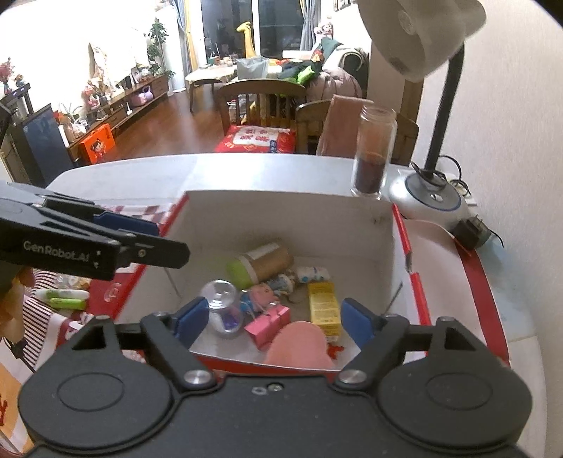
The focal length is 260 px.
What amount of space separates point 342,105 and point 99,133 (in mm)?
2697

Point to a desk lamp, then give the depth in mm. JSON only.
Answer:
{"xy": [429, 201], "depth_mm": 427}

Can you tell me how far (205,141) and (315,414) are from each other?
259.8 cm

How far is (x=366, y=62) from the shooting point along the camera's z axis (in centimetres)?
152.6

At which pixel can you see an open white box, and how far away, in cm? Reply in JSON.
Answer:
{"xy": [288, 218], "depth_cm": 34.6}

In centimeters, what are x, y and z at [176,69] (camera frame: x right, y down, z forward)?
(-177.0, -302.1, 364.9)

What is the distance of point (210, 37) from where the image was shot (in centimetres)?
349.9

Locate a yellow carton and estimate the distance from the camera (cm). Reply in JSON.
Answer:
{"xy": [323, 306], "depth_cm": 27.8}

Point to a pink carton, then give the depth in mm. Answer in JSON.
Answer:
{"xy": [269, 324], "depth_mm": 272}

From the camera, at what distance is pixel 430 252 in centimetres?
37.6

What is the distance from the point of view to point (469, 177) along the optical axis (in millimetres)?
562

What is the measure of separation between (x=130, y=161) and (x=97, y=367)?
0.74 m

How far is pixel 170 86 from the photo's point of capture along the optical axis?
3742 millimetres

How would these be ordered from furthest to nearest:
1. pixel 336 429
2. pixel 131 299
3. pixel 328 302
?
pixel 328 302, pixel 131 299, pixel 336 429

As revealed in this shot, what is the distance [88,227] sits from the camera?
104 mm

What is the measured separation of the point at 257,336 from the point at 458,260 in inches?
13.71

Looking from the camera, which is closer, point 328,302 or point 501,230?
point 328,302

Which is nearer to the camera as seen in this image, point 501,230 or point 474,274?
point 474,274

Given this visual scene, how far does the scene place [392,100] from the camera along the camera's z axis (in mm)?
1677

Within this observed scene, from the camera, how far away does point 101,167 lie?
2.105 feet

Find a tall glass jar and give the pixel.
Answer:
[373, 155]

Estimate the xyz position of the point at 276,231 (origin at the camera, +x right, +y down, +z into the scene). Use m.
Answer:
(-0.001, -0.012, 0.362)

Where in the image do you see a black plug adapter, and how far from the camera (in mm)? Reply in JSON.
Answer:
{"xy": [471, 233], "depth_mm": 353}
